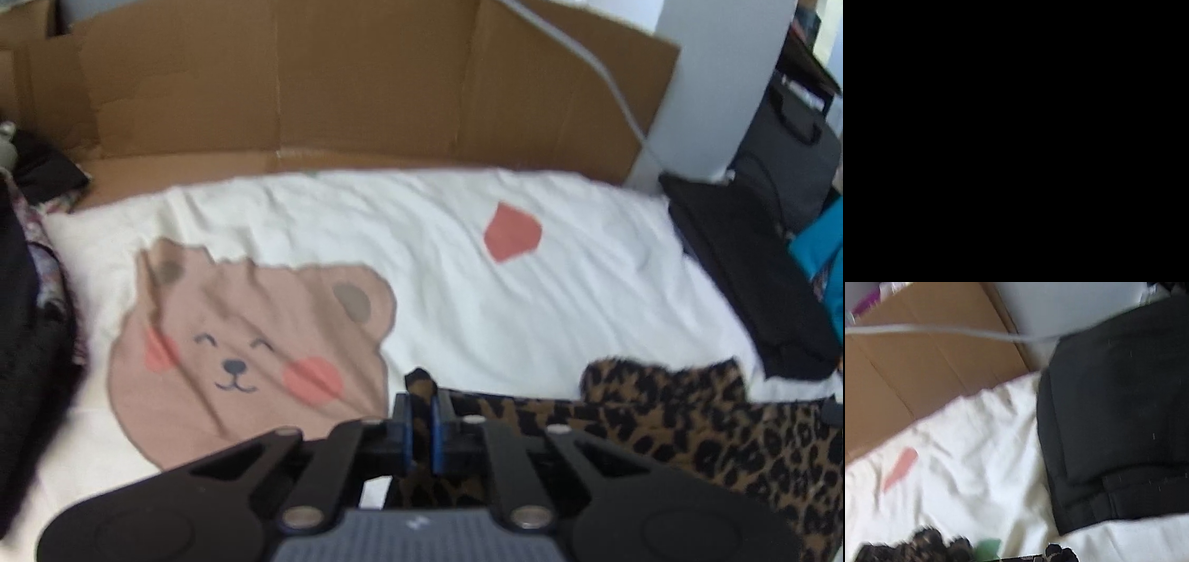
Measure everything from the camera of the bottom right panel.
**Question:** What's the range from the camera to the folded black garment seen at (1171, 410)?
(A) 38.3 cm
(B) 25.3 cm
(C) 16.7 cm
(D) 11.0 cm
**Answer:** (B) 25.3 cm

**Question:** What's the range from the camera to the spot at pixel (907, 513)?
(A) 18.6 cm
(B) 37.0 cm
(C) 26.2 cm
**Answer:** (B) 37.0 cm

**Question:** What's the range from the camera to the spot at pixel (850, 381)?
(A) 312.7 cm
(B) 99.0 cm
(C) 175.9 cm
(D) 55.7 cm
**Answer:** (D) 55.7 cm

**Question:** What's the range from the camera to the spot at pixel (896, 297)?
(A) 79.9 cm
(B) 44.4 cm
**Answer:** (B) 44.4 cm

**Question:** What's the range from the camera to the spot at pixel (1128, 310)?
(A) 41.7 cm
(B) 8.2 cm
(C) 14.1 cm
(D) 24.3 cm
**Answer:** (A) 41.7 cm

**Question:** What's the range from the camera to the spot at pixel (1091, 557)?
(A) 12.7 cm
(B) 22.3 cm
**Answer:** (B) 22.3 cm

